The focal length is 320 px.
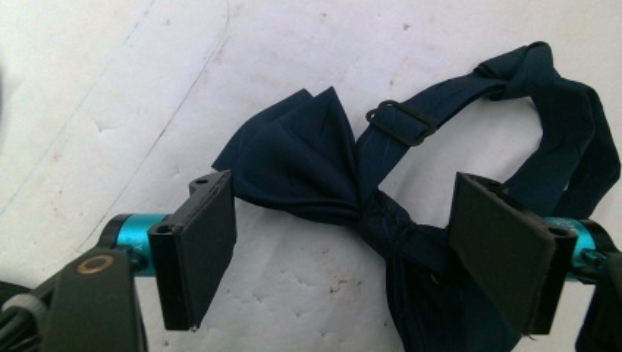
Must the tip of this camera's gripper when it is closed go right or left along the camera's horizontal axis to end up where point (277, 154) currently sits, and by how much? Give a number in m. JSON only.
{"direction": "left", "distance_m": 0.021}

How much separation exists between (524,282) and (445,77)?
9.2 cm

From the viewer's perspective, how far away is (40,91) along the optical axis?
130mm

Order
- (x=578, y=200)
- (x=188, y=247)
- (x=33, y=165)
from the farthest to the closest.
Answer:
(x=33, y=165)
(x=578, y=200)
(x=188, y=247)

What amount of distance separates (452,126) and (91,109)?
147 mm

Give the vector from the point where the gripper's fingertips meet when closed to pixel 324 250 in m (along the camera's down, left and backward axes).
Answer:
(0.020, 0.004, -0.006)

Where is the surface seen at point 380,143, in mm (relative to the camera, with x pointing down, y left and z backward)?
(-11, -23, -104)

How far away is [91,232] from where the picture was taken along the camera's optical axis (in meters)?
0.12

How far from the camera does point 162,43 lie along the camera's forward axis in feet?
0.44

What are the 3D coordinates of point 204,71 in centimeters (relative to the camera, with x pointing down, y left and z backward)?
(-4.3, 4.4, -13.2)

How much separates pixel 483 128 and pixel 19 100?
0.620 ft

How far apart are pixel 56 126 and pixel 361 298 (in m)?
0.14

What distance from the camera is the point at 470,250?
84 millimetres

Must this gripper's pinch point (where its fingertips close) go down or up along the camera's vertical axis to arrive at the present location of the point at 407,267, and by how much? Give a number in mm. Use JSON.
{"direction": "down", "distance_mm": 23}

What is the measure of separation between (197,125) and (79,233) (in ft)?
0.20

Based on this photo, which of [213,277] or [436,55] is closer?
[213,277]

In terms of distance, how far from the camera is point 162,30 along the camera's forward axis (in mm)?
135

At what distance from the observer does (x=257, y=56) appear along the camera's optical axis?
13.3 centimetres

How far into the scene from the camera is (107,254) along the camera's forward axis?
0.06m

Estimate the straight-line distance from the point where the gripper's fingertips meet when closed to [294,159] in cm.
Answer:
2.1

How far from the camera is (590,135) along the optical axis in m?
0.11

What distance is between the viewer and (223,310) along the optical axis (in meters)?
0.12

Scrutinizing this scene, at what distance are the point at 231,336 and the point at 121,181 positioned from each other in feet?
0.24

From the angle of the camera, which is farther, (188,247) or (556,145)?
(556,145)

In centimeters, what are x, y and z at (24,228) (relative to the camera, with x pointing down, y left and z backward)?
(2.0, 11.0, -12.1)

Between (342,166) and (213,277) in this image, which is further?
(342,166)

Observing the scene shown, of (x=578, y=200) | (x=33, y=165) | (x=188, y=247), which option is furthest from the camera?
(x=33, y=165)
